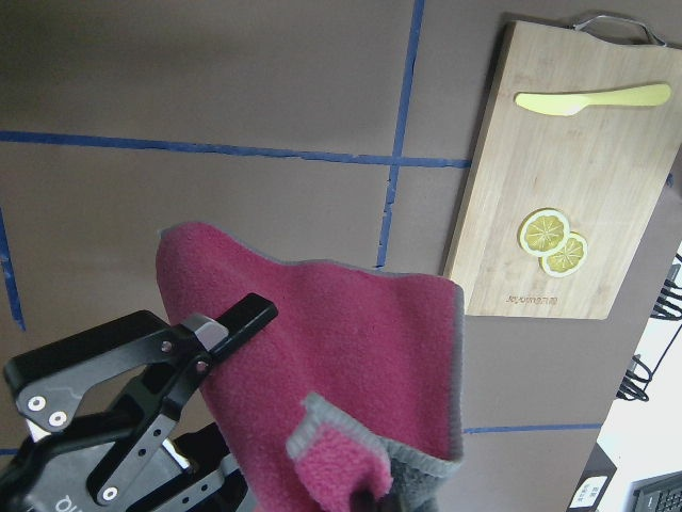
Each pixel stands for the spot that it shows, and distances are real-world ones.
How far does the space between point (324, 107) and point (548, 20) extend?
0.239 metres

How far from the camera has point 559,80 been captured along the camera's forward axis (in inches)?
19.92

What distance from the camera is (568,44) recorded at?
19.34 inches

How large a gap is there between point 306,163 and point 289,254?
10.5 centimetres

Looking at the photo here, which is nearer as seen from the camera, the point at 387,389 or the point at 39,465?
the point at 39,465

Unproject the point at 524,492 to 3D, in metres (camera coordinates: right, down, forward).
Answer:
(0.304, 0.388, 0.822)

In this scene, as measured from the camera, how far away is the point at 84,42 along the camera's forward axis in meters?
0.432

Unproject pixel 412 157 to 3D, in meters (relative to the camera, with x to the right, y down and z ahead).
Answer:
(0.076, -0.109, 0.530)

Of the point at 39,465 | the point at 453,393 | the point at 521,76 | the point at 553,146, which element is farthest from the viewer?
the point at 553,146

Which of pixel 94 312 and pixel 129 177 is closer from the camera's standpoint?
pixel 129 177

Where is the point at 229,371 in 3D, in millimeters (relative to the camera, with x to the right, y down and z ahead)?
(-53, 53, 233)

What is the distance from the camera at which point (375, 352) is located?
25.5cm

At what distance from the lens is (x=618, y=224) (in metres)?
0.599

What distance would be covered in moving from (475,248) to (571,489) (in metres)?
0.534

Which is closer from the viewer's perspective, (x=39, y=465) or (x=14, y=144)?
(x=39, y=465)

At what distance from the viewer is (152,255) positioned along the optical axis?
0.529m

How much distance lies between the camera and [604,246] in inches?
24.07

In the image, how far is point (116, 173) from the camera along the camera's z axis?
48.5 cm

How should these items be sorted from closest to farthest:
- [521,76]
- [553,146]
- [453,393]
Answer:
[453,393] → [521,76] → [553,146]

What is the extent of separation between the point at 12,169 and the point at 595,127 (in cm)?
59.3

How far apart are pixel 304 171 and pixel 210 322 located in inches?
12.21

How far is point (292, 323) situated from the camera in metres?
0.269

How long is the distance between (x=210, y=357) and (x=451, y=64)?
39.6cm
